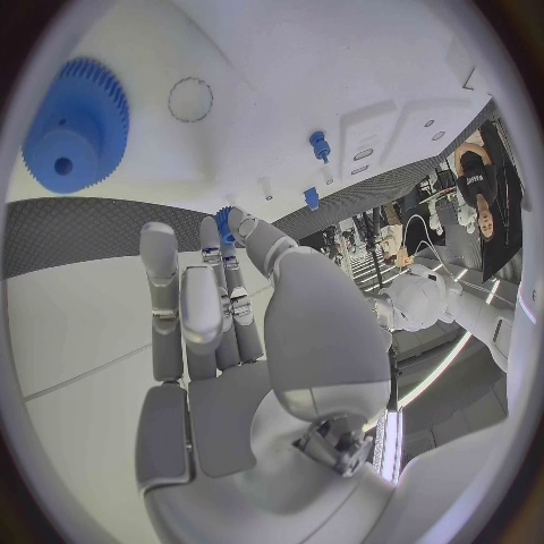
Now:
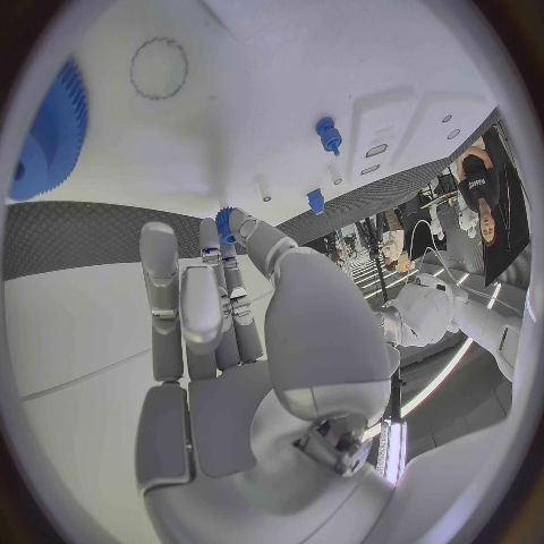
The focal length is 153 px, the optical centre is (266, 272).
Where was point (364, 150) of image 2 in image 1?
[352, 155]
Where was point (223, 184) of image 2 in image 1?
[232, 186]
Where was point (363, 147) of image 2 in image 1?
[350, 153]
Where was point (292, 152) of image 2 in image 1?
[290, 159]
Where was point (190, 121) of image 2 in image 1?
[210, 139]
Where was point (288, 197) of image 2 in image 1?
[286, 196]
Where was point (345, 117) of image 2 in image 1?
[333, 130]
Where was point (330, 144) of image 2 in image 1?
[320, 153]
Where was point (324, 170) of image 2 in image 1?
[318, 172]
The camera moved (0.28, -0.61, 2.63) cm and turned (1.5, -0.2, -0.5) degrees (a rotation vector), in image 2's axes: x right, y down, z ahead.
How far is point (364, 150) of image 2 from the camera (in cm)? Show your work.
Match in image 1: (352, 155)
Lens distortion: too large to triangulate
Depth ≈ 10.8 cm
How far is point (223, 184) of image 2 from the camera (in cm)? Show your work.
Match in image 1: (232, 186)
Lens distortion: too large to triangulate
Depth ≈ 12.2 cm
